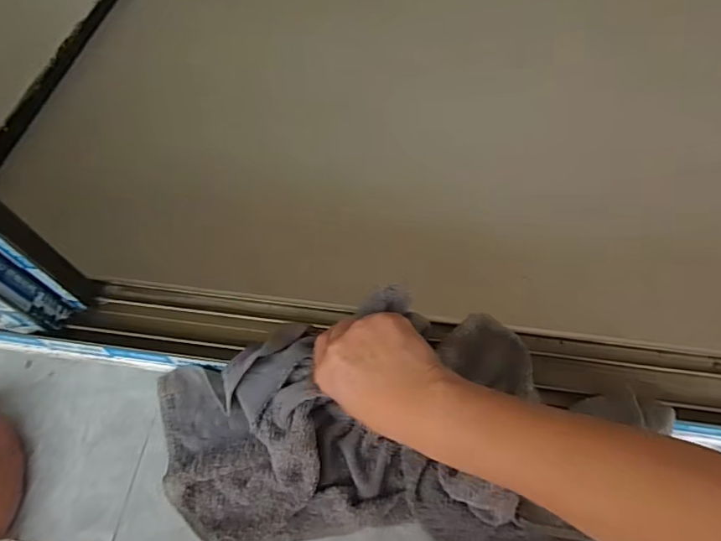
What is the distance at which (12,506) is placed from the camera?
0.416 meters

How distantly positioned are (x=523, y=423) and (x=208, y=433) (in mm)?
266

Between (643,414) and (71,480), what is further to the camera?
(71,480)

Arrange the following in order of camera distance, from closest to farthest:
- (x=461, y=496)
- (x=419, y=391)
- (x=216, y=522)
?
(x=419, y=391), (x=461, y=496), (x=216, y=522)

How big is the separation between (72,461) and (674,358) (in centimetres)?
52.3

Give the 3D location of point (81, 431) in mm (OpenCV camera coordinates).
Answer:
(-237, 138, 440)

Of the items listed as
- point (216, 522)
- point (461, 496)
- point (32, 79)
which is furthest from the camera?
point (32, 79)

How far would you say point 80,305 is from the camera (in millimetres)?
480

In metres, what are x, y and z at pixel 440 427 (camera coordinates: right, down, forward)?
(0.051, 0.099, 0.308)

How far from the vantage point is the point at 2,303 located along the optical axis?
0.413 metres

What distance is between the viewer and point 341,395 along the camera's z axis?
13.57 inches

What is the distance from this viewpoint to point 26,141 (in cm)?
198.8

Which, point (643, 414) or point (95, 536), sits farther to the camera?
point (95, 536)

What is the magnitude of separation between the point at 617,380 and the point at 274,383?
277mm

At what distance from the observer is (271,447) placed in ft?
1.264

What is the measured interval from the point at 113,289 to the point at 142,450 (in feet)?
0.498

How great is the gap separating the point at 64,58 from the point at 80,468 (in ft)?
7.552

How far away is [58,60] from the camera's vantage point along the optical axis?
7.052 ft

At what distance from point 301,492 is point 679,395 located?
33.2 cm

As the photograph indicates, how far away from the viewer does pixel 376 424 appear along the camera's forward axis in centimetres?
33.1

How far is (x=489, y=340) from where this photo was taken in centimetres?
41.6

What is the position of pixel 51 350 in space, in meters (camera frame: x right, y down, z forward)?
(-0.284, 0.074, 0.475)
